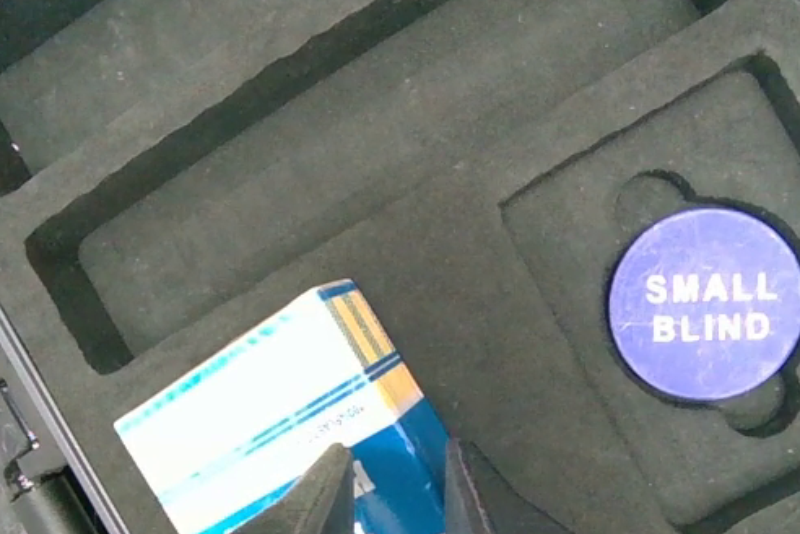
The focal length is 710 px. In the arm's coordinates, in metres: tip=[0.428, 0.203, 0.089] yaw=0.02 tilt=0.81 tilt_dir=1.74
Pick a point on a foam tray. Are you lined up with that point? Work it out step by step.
Foam tray: pixel (202, 140)
Spot straight below the gripper: (398, 453)
Gap right in the picture ≈ -0.055 m
Gap up in the picture ≈ 0.074 m
Picture right, in the arm's axes = (cos(yaw), sin(yaw)) = (cos(0.02), sin(0.02)) = (1.000, 0.020)
Picture up, in the arm's axes = (-sin(yaw), cos(yaw)) = (-0.020, 1.000)
Move = gap right × picture right + gap up × picture up = -0.055 × (1.000, 0.020) + 0.074 × (-0.020, 1.000) = (-0.056, 0.073) m
New position = tip + move = (0.428, 0.203) + (-0.056, 0.073) = (0.372, 0.276) m
Length of the move = √((-0.056)² + 0.073²) = 0.092 m
Lined up (within 0.02 m)? 0.092 ≥ 0.02, so no
